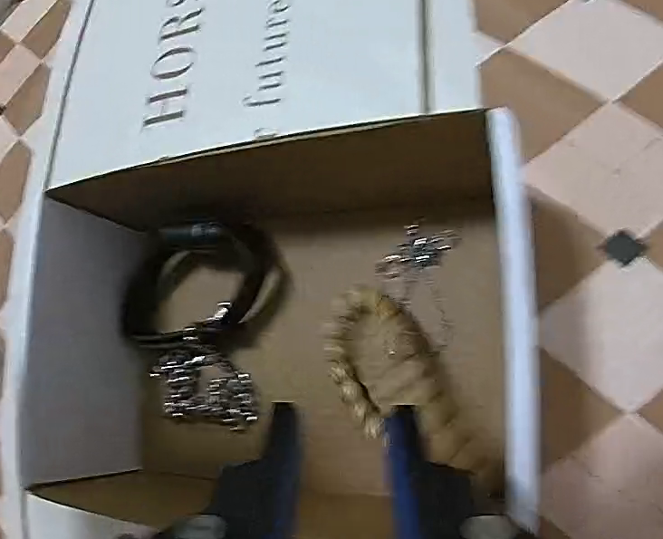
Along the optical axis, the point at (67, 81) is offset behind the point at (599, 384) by 139 mm.
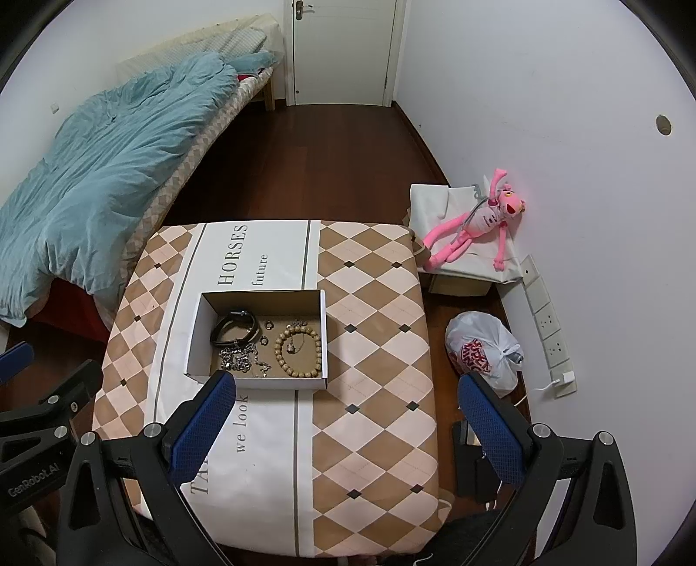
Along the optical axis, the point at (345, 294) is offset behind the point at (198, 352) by 115 mm.
